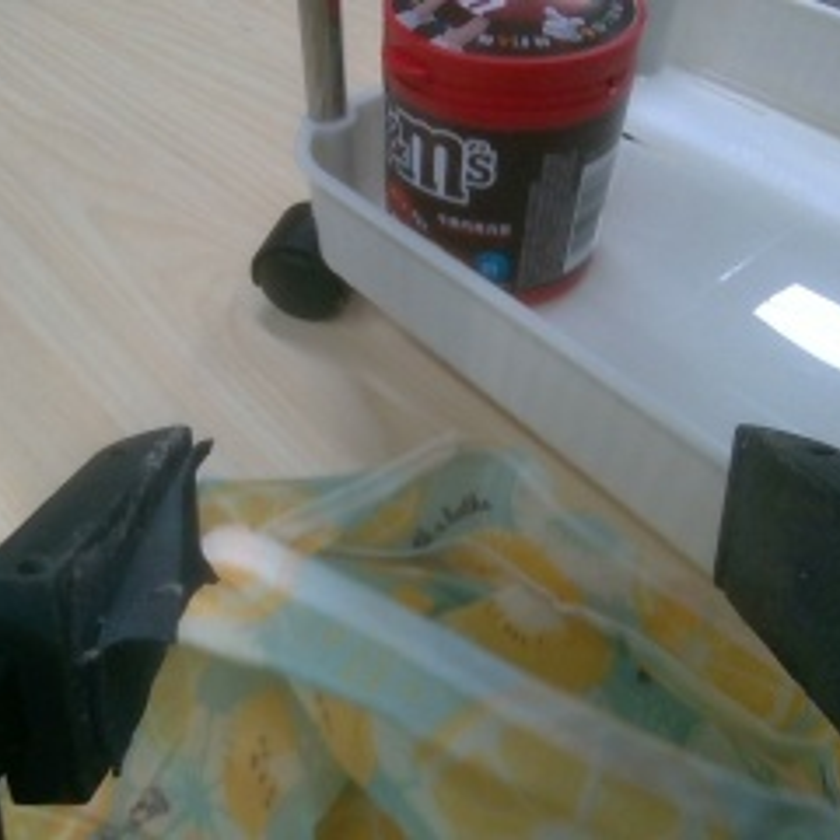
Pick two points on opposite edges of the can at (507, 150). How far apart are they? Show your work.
Actual size ≈ 6.1 cm
Edges: (386, 150), (617, 150)
Size in pixels = 617 - 386 = 231 px
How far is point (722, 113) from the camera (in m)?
0.31
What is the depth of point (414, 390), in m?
0.26
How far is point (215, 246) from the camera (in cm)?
30.9
